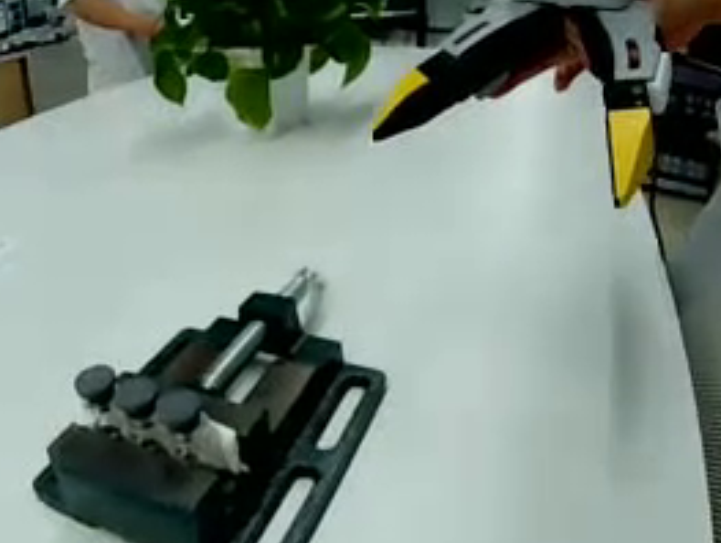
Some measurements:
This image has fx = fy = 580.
Input: closer one? the vise @ (x=212, y=437) / the point at (x=560, y=281)
Output: the vise @ (x=212, y=437)
Input: From this vantage point, how far off is the point at (x=593, y=37)? I need it in meters. No need to be exact.
Output: 0.29 m
Input: Camera distance of the point at (x=423, y=1)? I need it in meters. No need to be exact.
Output: 2.00 m
Input: What distance separates the point at (x=560, y=53) from the vise @ (x=212, y=437)? I need it in meters. No need to be exact.
Output: 0.30 m
Input: Which is at a greater distance from the camera, the point at (x=563, y=344) or the point at (x=431, y=141)?
Output: the point at (x=431, y=141)
